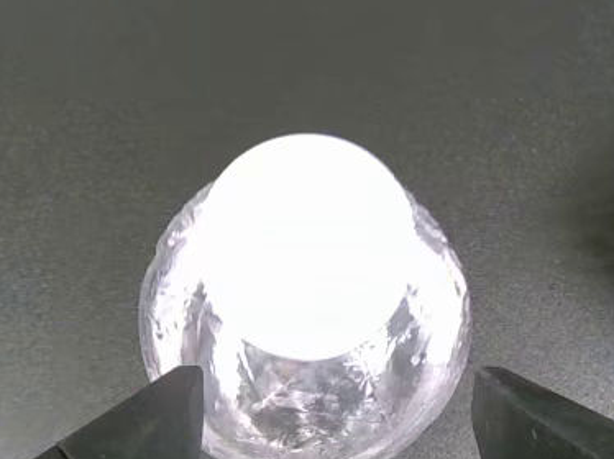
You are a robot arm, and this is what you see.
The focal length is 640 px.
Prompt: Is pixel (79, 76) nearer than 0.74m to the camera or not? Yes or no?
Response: Yes

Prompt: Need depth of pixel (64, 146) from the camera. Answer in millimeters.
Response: 294mm

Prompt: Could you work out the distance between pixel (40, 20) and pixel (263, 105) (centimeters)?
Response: 11.8cm

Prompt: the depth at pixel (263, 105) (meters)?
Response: 0.305m

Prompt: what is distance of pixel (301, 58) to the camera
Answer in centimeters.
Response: 31.3cm

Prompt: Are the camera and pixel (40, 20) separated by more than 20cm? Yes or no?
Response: Yes

